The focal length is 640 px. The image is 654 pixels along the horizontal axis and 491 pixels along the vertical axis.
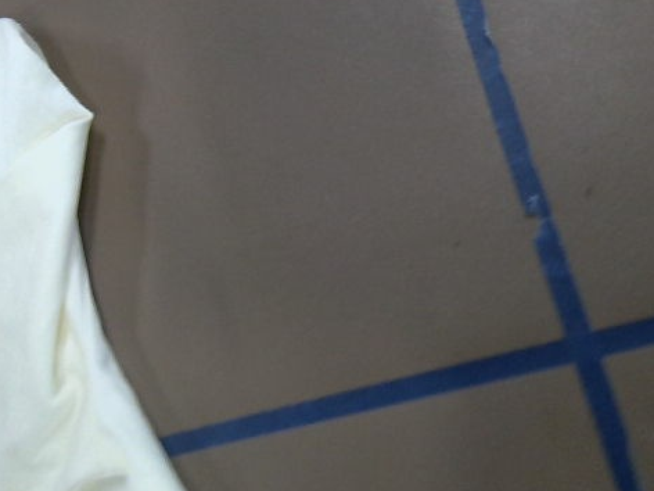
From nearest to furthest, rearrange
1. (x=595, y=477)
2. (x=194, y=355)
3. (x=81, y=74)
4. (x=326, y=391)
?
(x=595, y=477) < (x=326, y=391) < (x=194, y=355) < (x=81, y=74)

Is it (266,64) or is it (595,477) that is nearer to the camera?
(595,477)

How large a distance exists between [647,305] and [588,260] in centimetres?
2.7

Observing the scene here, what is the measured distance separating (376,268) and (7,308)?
191mm

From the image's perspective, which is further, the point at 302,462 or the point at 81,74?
the point at 81,74

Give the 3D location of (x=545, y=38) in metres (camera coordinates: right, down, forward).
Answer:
(0.089, -0.085, 0.260)

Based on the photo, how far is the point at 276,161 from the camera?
0.291 m

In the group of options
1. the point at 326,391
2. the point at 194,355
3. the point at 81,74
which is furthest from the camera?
the point at 81,74

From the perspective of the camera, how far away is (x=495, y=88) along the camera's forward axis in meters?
0.264

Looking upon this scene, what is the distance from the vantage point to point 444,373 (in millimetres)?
259

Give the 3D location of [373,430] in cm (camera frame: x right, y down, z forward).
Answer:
(1.9, 7.6, 26.6)

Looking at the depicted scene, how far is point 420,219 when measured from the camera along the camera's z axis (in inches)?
10.57

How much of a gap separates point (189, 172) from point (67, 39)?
0.349 ft

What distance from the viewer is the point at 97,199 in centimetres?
32.0

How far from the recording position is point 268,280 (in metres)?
0.287

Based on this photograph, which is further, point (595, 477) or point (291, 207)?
point (291, 207)

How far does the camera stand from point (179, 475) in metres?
0.291

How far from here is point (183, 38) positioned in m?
0.313

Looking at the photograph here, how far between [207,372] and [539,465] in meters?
0.146

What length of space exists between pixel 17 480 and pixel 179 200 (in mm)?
157

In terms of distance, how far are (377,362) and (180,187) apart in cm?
12.4

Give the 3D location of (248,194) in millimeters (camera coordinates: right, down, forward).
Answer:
(-36, -23, 294)

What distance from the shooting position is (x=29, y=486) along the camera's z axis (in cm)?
30.9
